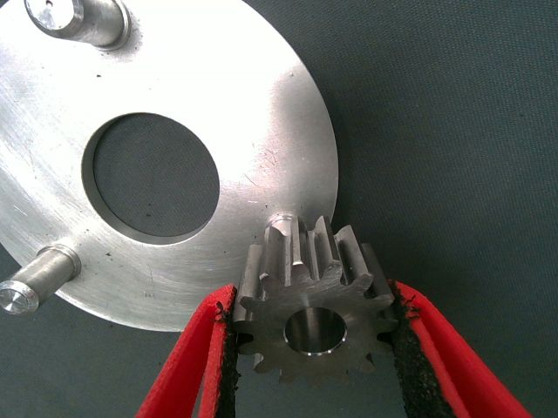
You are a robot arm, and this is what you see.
Q1. At what distance from the camera does the small steel planetary gear appear? Reply in plain English.
A1. In this image, the depth of the small steel planetary gear is roughly 8 cm.

Q2. Jaw opening for the small steel planetary gear? Reply in plain English.
A2. The physical width of the small steel planetary gear comes out to 4 cm.

